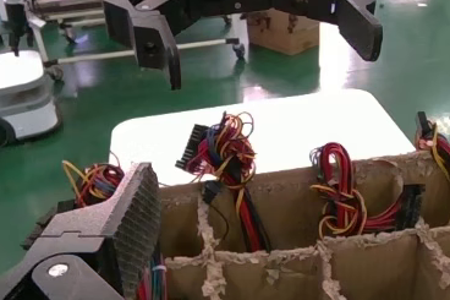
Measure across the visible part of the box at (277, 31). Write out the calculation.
True span: about 46.5 cm
Opposite edges: (249, 24), (317, 41)
Span in the image = sqrt((317 - 249)^2 + (41 - 24)^2) = 70 px
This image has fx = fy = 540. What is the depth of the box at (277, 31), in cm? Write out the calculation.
Distance = focal length * true span / span in the image = 540 * 46.5 / 70 = 358.7 cm
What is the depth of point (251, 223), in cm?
51.7
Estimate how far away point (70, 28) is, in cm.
389.0
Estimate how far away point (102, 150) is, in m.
2.56
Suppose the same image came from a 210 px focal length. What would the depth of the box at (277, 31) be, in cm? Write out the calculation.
Distance = focal length * true span / span in the image = 210 * 46.5 / 70 = 139.5 cm
